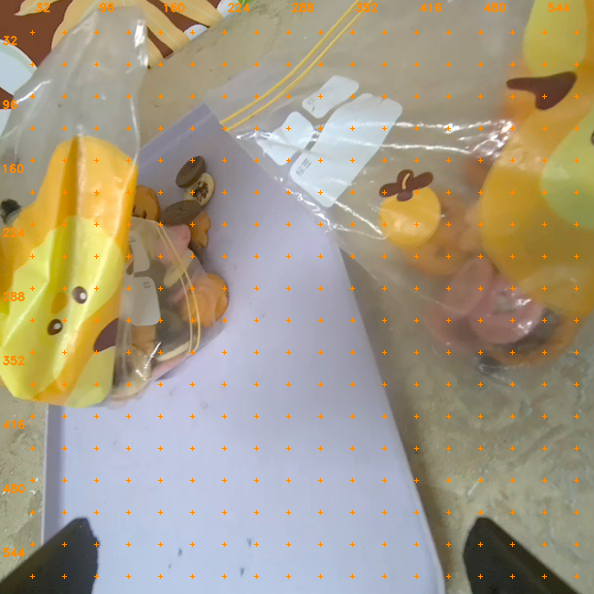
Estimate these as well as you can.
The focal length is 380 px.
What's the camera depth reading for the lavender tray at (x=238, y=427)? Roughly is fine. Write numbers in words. twenty-four centimetres
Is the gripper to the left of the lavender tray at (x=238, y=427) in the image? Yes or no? no
